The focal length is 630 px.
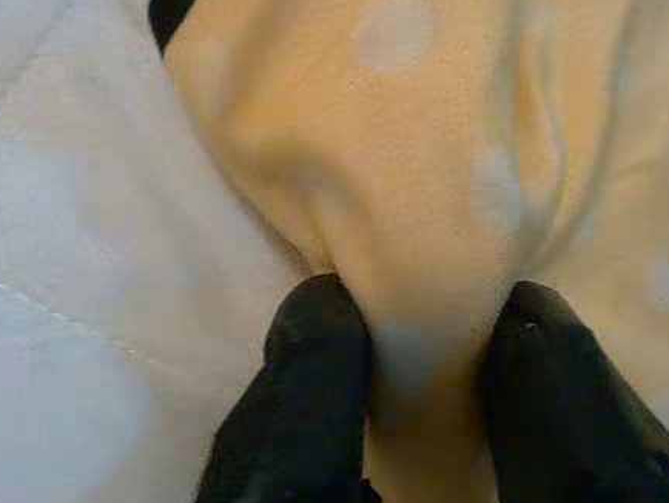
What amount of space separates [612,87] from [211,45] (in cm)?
6.6

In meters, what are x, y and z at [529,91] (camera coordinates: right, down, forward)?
(0.028, -0.023, 0.090)

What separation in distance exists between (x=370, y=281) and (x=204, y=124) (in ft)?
0.153

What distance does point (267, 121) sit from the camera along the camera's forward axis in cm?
9.3

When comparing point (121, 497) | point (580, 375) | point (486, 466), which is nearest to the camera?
point (580, 375)

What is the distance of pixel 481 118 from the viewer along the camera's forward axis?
0.252 ft

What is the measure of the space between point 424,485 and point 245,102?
6.3 centimetres

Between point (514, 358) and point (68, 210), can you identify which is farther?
point (68, 210)

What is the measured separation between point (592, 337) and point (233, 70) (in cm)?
6.4

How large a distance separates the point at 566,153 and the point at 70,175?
8.6cm

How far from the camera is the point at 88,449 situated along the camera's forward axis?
0.108 m

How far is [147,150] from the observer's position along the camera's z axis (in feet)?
0.395

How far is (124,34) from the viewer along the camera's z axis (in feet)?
0.423

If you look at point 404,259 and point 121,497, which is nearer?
point 404,259

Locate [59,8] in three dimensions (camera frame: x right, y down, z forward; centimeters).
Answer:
(-5.5, -4.8, 13.1)

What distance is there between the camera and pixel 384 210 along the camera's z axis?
0.254 ft

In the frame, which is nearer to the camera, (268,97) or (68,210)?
(268,97)

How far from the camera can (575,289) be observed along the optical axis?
0.344 ft

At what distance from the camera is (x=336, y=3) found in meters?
0.084

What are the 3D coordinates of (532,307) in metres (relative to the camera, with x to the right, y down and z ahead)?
(0.025, 0.007, 0.077)

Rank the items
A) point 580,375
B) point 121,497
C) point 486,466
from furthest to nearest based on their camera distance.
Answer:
point 121,497
point 486,466
point 580,375

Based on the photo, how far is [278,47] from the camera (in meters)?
0.091

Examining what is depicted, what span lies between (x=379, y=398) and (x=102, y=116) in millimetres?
78
